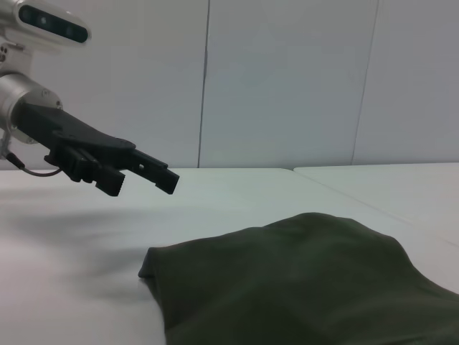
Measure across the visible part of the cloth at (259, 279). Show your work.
Real span ≈ 29.1 cm
Endpoints: (144, 279), (427, 279)
Span in pixels = 427 − 144 = 283 px
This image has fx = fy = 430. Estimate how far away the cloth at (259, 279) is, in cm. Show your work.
Depth = focal length × real span ÷ span in pixels = 430 × 29.1 ÷ 283 = 44.2 cm
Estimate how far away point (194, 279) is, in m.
0.408
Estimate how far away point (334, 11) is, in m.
0.941
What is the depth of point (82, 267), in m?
0.439
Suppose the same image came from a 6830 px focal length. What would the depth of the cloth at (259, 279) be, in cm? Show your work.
Depth = focal length × real span ÷ span in pixels = 6830 × 29.1 ÷ 283 = 702.3 cm
